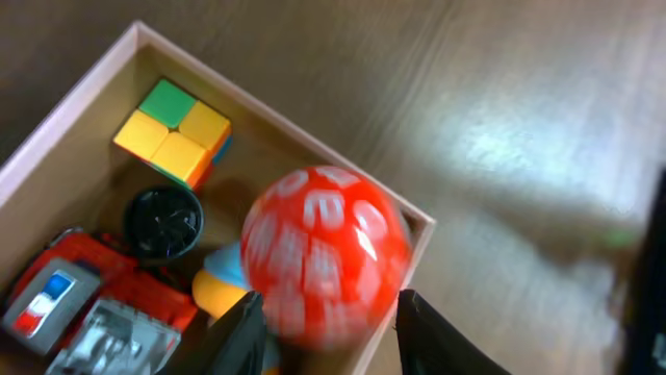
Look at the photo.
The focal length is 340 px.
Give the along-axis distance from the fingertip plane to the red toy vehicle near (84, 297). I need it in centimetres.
5.5 centimetres.
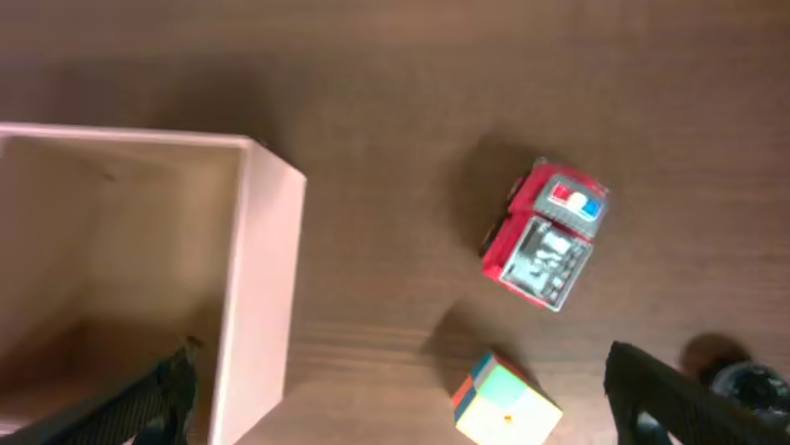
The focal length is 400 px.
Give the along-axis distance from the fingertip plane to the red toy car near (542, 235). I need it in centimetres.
14.1 centimetres.
